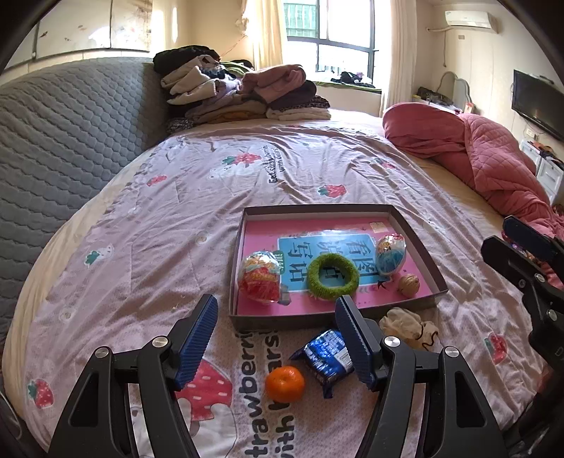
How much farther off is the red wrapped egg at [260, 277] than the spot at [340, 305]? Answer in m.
0.148 meters
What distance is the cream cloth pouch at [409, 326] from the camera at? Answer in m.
0.186 meters
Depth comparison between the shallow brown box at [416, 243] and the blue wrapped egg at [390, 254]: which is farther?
the shallow brown box
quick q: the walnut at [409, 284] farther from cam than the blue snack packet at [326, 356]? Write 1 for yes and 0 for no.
1
